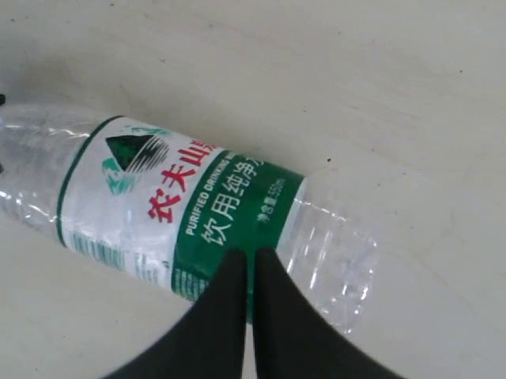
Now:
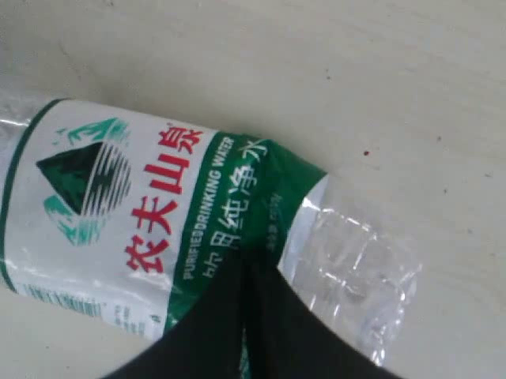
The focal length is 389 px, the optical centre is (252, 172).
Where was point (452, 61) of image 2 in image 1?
[377, 106]
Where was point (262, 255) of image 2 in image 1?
on the gripper
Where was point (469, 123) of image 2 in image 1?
[389, 141]
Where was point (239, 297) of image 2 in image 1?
on the gripper
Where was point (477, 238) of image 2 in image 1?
[400, 216]
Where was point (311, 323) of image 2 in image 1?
on the gripper
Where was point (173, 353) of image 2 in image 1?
on the gripper
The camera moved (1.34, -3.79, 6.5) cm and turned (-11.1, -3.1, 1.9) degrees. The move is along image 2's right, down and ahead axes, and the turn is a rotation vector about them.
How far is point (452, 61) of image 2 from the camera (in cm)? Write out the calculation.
Match in image 1: (377, 106)
Lens distortion: small
Without the rotation = (377, 106) rotated by (11.1, 3.1, -1.9) degrees = (405, 18)
Shift in x = 405 - 452 = -47 px
Pixels from centre = 405 - 252 = 153 px
Depth = (focal length * move right - pixels from centre * move ahead) / shift = (389 * 1.34 - 153 * 6.5) / (-47) = (521.26 - 994.5) / (-47) = -473.24 / (-47) = 10.1 cm
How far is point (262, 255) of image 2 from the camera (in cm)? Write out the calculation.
Match in image 1: it moves with the camera, so can't triangulate
Depth ≈ 11.1 cm
